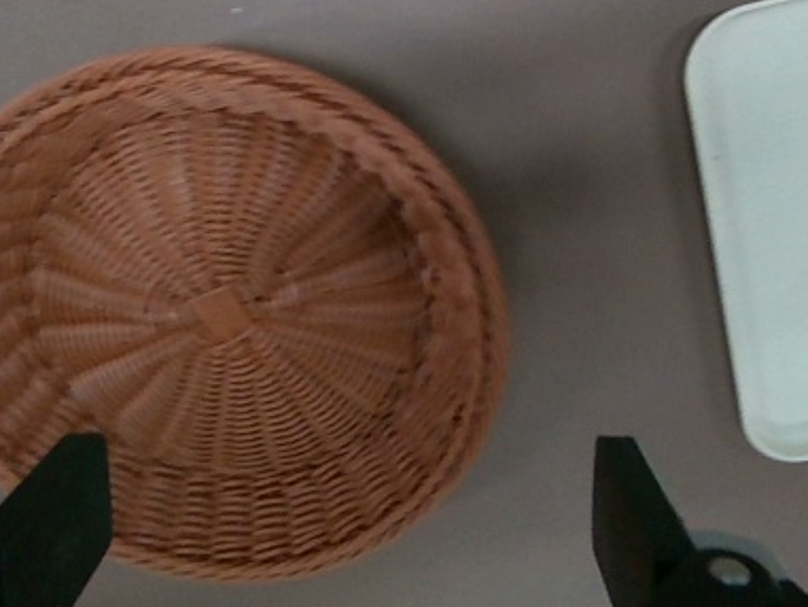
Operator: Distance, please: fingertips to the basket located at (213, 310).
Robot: 30.9 centimetres.
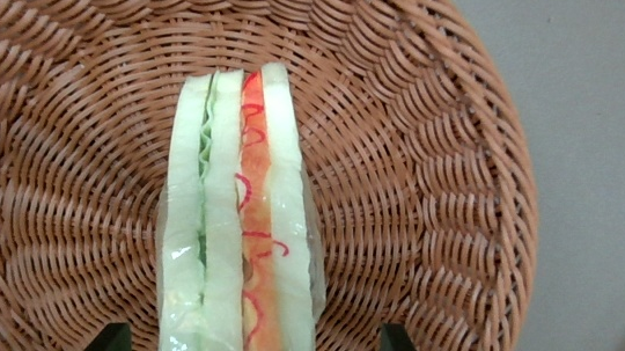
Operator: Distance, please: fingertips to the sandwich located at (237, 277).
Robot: 3.0 centimetres.
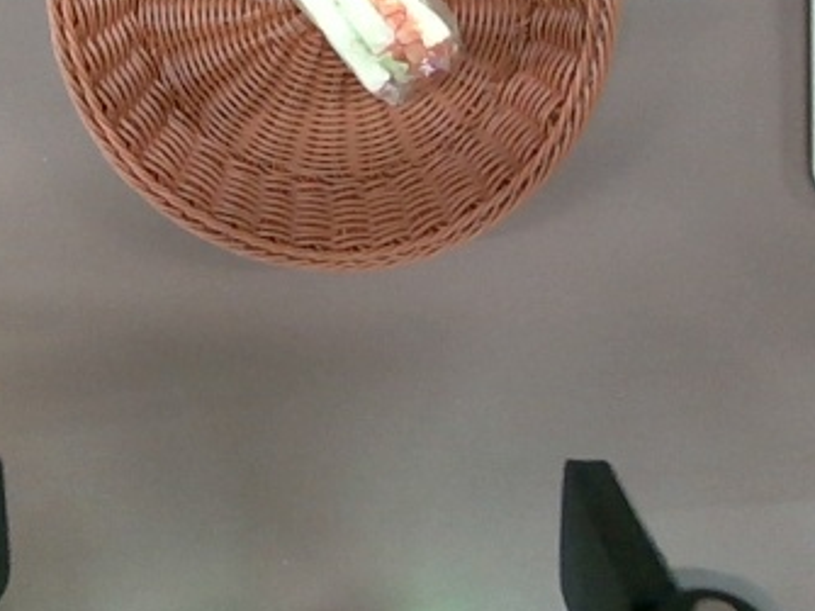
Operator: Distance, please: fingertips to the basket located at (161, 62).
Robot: 41.2 centimetres.
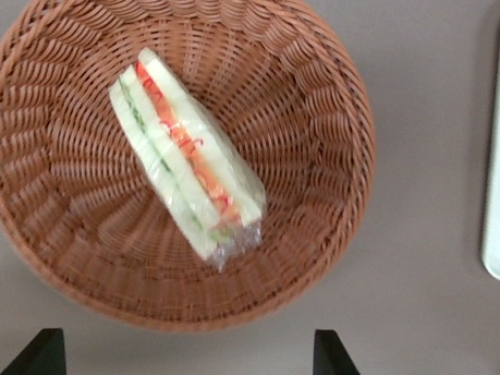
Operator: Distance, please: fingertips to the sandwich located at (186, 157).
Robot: 13.0 centimetres.
